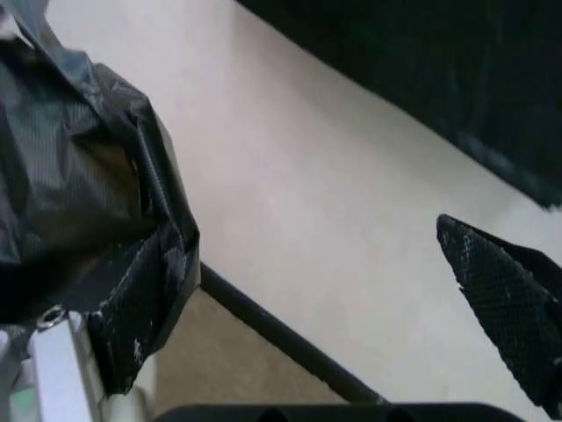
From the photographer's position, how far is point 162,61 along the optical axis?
14.23 inches

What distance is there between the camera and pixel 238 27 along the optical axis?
305 millimetres

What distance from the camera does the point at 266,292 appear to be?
48.3 cm

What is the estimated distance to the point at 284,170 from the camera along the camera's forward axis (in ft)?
1.19

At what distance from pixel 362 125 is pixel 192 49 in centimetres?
20.7

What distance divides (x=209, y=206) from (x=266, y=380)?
0.814 ft

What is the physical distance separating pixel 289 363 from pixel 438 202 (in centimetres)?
34.3

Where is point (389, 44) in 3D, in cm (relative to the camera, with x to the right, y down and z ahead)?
(8.6, -9.6, 21.8)

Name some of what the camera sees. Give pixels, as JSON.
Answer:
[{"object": "garbage bag", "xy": [79, 194]}]

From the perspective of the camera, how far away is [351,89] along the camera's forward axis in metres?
0.29

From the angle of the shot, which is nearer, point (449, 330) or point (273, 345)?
point (449, 330)

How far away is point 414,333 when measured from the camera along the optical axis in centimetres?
39.0

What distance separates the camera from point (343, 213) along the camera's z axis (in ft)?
1.16

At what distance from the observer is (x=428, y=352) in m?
0.40

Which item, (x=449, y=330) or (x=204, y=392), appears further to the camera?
(x=204, y=392)

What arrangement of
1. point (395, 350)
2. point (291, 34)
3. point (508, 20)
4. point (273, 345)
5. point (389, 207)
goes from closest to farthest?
point (508, 20), point (291, 34), point (389, 207), point (395, 350), point (273, 345)

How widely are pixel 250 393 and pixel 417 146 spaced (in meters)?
0.39

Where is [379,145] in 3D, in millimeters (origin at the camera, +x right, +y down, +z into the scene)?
(107, -52, 301)
